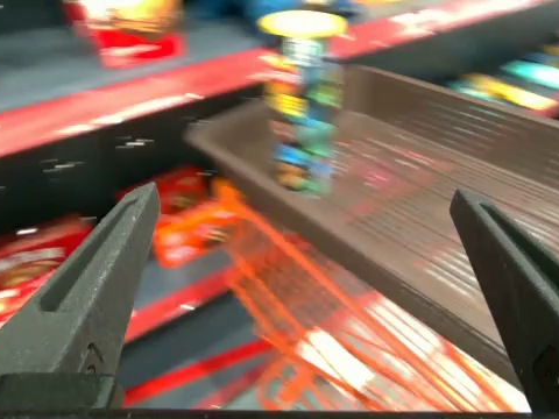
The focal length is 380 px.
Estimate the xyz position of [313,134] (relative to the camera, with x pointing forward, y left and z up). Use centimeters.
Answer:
(44.1, -4.0, 8.7)

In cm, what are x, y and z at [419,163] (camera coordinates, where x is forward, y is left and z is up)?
(52.3, -19.3, 6.3)

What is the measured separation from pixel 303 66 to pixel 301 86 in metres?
0.022

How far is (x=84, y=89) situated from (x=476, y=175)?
501 mm

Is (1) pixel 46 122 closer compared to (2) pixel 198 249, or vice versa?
(1) pixel 46 122

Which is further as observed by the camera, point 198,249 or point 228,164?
point 198,249

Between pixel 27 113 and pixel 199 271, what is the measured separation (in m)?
0.331

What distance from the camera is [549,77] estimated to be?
1.164 m

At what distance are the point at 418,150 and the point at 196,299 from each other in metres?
0.406

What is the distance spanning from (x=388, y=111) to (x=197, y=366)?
704 mm

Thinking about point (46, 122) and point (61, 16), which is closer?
point (46, 122)

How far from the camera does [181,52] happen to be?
53.4 cm

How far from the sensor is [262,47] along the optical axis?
0.545 meters

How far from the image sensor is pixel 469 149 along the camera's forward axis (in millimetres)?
523

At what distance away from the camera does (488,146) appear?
0.503 metres

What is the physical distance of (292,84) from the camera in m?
0.397

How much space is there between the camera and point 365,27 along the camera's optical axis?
645 mm

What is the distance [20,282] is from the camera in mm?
602

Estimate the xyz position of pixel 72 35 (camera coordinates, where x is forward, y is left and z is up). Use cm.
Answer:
(55.1, 30.1, 25.4)

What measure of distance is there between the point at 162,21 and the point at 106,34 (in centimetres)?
7.3

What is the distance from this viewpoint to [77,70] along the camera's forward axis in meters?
0.478
